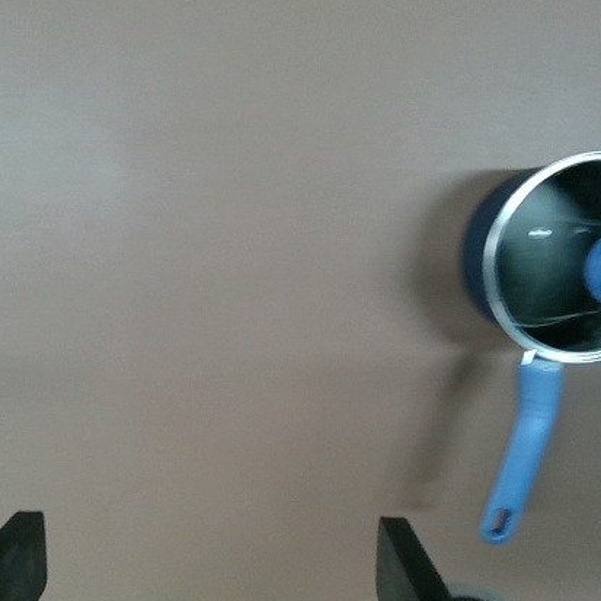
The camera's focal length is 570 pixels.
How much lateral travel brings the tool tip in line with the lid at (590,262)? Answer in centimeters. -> Right 26.0 cm.
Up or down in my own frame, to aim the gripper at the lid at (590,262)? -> Up.
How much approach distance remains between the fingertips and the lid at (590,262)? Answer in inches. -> ~10.0 in.
